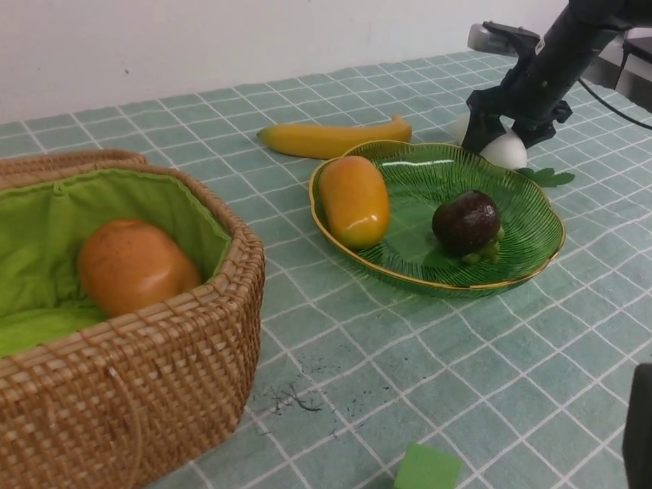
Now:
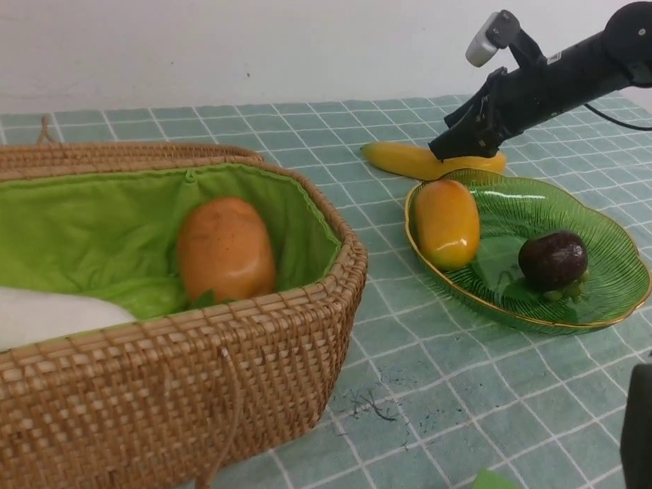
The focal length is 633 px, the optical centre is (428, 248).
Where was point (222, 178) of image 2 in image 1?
[96, 186]
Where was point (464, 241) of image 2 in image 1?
[374, 217]
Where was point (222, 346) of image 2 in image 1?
[109, 366]
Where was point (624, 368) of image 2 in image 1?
[547, 321]
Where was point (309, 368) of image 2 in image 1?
[213, 373]
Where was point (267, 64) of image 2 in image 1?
[145, 58]
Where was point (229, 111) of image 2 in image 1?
[111, 112]
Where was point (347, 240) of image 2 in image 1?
[237, 235]
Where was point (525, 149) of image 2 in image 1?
[431, 114]
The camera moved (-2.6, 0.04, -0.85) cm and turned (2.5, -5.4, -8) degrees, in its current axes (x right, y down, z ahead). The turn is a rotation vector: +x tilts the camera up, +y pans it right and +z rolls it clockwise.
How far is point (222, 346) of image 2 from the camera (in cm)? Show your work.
In image 1: (109, 366)
Lens distortion: small
Corrected for the turn = (109, 366) rotated by (-2.5, 5.4, 8) degrees = (164, 349)
Disparity in x = 164 - 222 = -58 px
Pixels from centre = 164 - 428 = -264 px
Depth = (focal length · move right - pixels from centre · move ahead) / disparity = (633 · (-2.6) - (-264) · (-0.85)) / (-58) = (-1645.8 - 224.4) / (-58) = -1870.2 / (-58) = 32.2 cm
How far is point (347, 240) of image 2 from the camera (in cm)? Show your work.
In image 1: (237, 235)
Lens distortion: small
Corrected for the turn = (237, 235) rotated by (-2.5, 5.4, 8) degrees = (302, 241)
Disparity in x = 302 - 347 = -45 px
Pixels from centre = 302 - 428 = -126 px
Depth = (focal length · move right - pixels from centre · move ahead) / disparity = (633 · (-2.6) - (-126) · (-0.85)) / (-45) = (-1645.8 - 107.1) / (-45) = -1752.9 / (-45) = 39.0 cm
